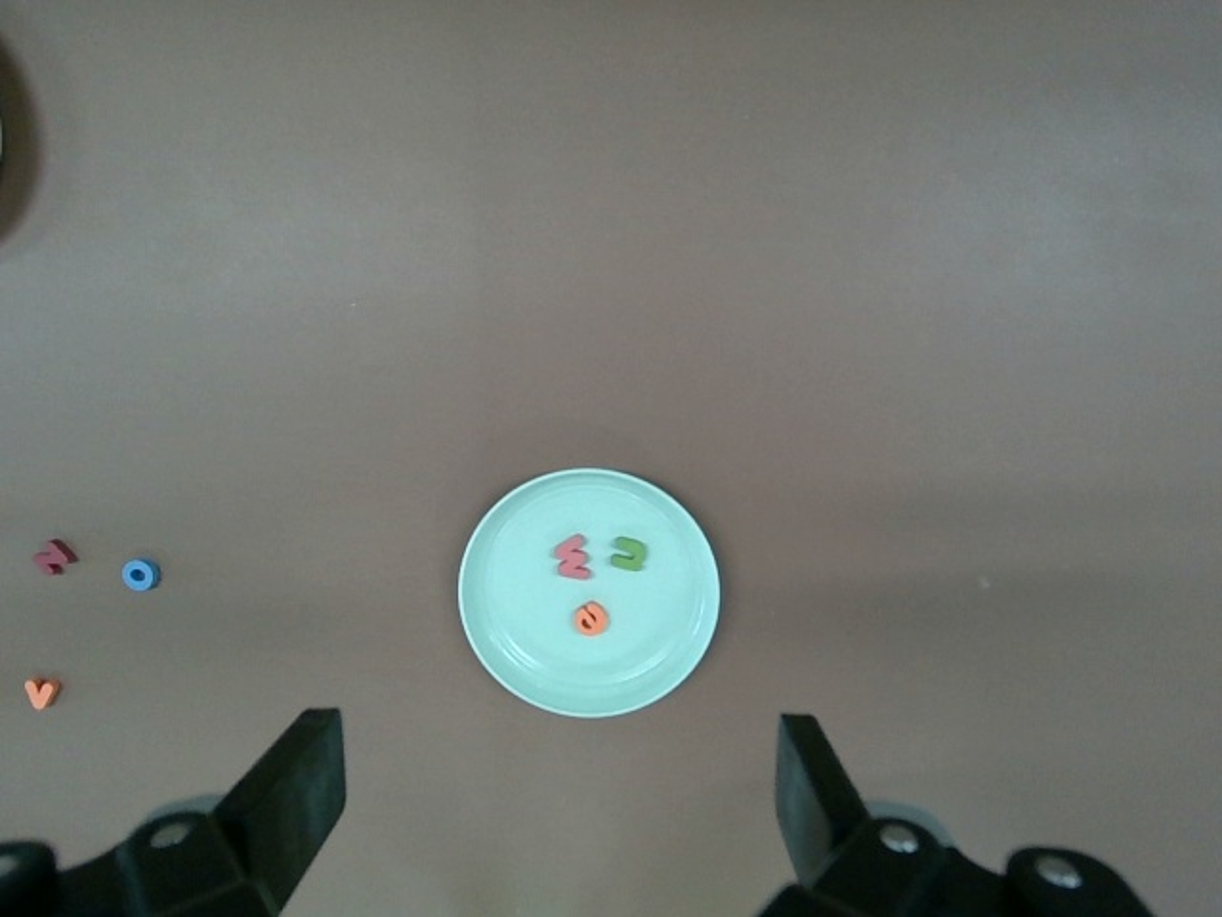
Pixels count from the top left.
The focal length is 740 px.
- range to the blue plate near 587,577: 579 mm.
- the blue plate near 587,577 width, estimated: 199 mm.
